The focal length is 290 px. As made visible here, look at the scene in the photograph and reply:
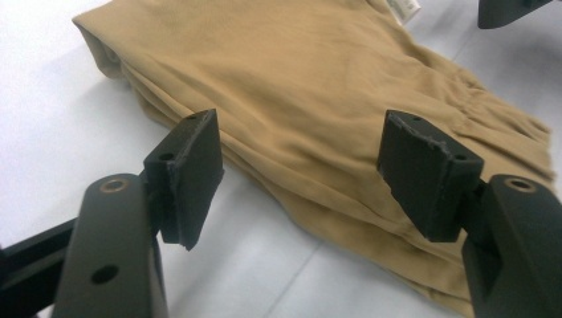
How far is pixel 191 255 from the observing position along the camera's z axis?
126mm

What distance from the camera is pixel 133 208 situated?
0.215ft

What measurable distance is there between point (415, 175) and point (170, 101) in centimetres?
9.9

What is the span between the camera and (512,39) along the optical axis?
245 millimetres

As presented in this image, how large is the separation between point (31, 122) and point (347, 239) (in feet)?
0.532

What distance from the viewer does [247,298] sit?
12.3 centimetres

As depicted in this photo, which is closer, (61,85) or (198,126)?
(198,126)

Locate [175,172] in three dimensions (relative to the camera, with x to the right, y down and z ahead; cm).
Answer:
(-2.7, 0.3, 7.3)

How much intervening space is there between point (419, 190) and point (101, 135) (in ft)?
0.476

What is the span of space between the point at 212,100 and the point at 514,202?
0.352 ft

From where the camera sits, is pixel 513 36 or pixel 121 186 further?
pixel 513 36

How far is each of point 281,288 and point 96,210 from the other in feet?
0.289

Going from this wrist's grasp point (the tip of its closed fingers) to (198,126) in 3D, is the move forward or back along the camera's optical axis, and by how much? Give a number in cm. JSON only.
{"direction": "back", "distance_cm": 1.9}

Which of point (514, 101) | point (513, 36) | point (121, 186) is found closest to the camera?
point (121, 186)

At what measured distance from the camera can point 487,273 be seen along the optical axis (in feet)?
0.211

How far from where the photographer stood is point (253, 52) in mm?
144

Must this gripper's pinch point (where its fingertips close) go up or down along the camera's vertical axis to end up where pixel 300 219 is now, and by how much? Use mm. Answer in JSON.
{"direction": "down", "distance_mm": 33}

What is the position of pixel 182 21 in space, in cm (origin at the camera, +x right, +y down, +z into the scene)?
(-4.9, -6.8, 14.2)

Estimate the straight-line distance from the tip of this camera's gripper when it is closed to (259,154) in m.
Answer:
0.016

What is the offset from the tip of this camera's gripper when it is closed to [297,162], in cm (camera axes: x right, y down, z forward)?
(0.2, 0.6, 0.6)

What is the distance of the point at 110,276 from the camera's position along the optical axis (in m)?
0.053

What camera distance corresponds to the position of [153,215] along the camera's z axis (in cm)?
7.2

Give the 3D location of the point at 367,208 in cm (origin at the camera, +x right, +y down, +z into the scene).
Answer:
(3.4, 1.9, 11.3)

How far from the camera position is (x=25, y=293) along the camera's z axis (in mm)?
58

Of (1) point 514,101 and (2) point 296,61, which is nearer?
(2) point 296,61

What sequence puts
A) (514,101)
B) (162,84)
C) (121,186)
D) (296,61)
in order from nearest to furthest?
1. (121,186)
2. (162,84)
3. (296,61)
4. (514,101)

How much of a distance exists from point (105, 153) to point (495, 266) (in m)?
0.156
